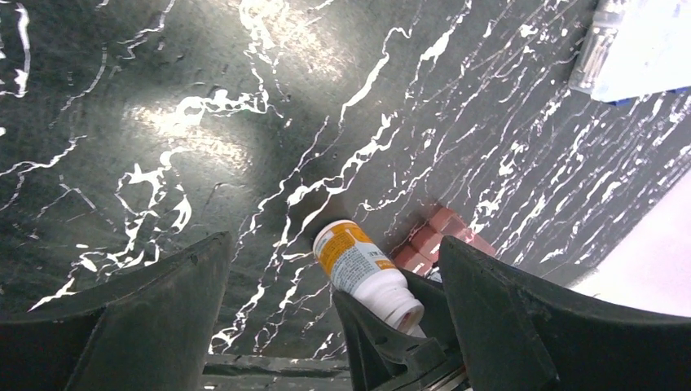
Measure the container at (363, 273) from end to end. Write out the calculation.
Physical span ≈ 11.2 cm
Edges: (321, 230), (413, 327)
Span in pixels = √((413 - 321)² + (327 - 230)²) = 134 px
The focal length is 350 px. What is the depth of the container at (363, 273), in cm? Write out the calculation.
Depth = focal length · physical span / span in pixels = 350 · 11.2 / 134 = 29.3 cm
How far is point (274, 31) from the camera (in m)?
0.218
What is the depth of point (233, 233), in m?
0.282
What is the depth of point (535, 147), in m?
0.413
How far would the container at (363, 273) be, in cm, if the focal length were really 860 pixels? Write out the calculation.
Depth = focal length · physical span / span in pixels = 860 · 11.2 / 134 = 71.9 cm
